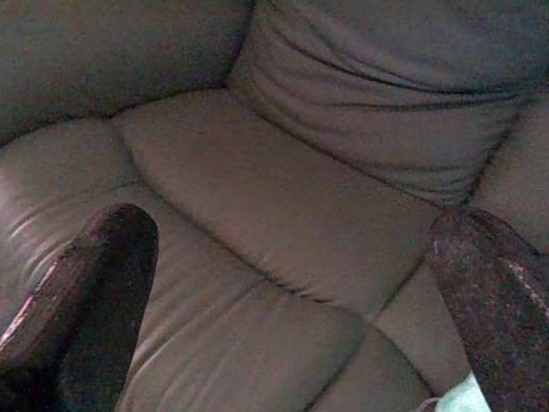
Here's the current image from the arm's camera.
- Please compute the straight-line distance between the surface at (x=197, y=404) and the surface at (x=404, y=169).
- About 49.2 cm
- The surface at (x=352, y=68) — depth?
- About 72.4 cm
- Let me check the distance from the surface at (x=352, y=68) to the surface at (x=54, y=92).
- About 48.9 cm
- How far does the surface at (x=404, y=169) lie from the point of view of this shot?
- About 72.5 cm
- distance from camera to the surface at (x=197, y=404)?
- About 43.0 cm
